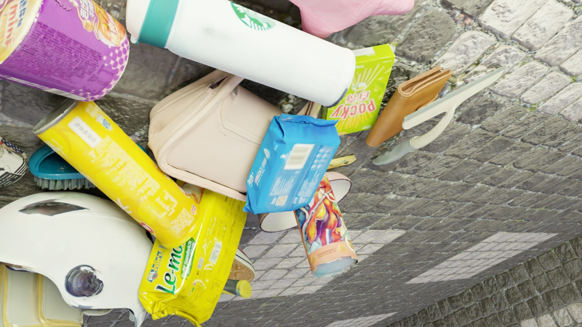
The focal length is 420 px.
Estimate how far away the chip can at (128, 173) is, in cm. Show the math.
Edges: (54, 109), (195, 231)
Physical size across the view ≈ 22.6 cm
Size in pixels = sqrt((195 - 54)^2 + (231 - 109)^2) = 186 px
Distance = focal length * physical size / size in pixels = 420 * 22.6 / 186 = 51.0 cm
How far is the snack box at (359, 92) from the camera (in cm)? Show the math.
Edges: (386, 44), (339, 135)
Physical size across the view ≈ 14.7 cm
Size in pixels = sqrt((386 - 339)^2 + (135 - 44)^2) = 102 px
Distance = focal length * physical size / size in pixels = 420 * 14.7 / 102 = 60.5 cm
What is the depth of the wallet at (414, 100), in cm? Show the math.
Edges: (367, 144), (449, 68)
Physical size across the view ≈ 16.9 cm
Size in pixels = sqrt((449 - 367)^2 + (144 - 68)^2) = 112 px
Distance = focal length * physical size / size in pixels = 420 * 16.9 / 112 = 63.4 cm
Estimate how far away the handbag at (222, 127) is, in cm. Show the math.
Edges: (151, 108), (256, 152)
Physical size across the view ≈ 14.8 cm
Size in pixels = sqrt((256 - 151)^2 + (152 - 108)^2) = 114 px
Distance = focal length * physical size / size in pixels = 420 * 14.8 / 114 = 54.5 cm
